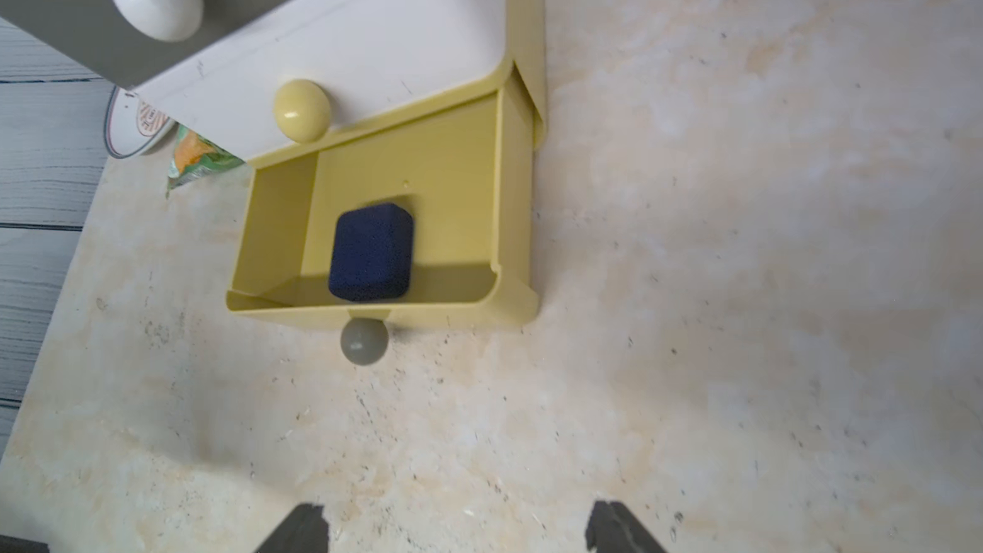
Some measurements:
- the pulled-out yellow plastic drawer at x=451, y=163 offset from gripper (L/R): Left by 8 millimetres
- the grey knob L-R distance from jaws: Left by 58 millimetres
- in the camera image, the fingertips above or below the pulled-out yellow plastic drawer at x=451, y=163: Below
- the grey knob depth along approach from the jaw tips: 141 millimetres
